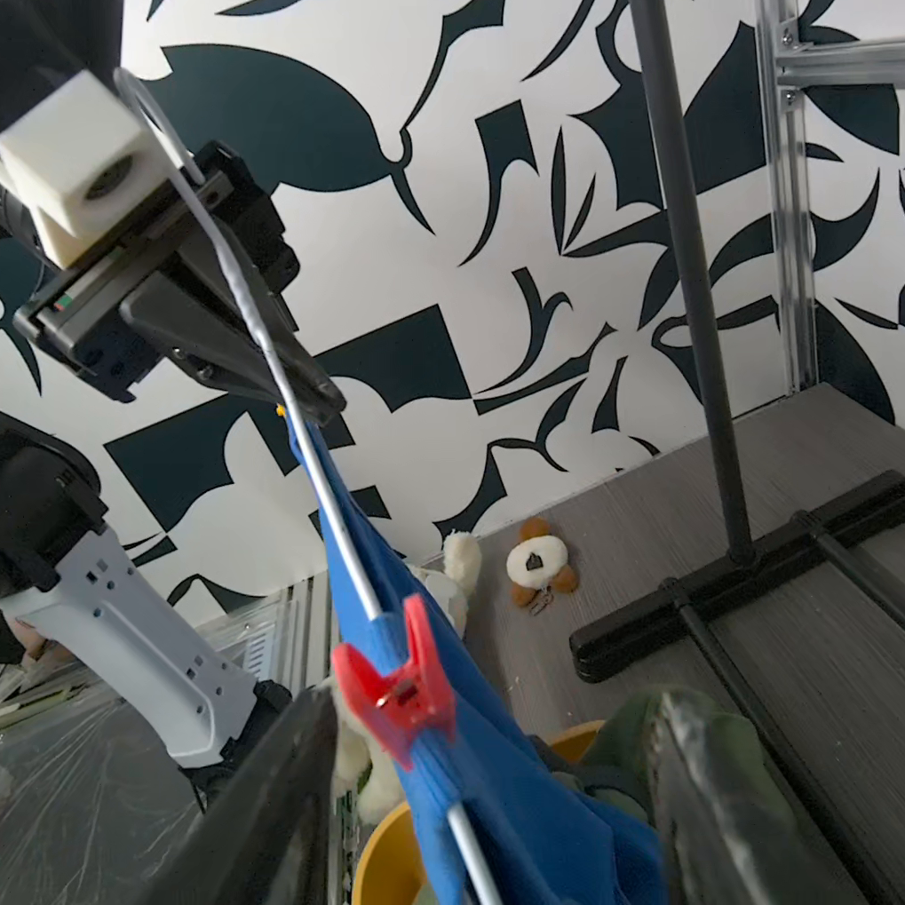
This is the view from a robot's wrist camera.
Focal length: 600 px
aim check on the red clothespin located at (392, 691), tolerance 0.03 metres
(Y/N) N
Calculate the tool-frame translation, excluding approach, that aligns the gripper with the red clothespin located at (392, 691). 0.027 metres left, then 0.031 metres down
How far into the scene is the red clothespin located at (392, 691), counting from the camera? 0.135 metres
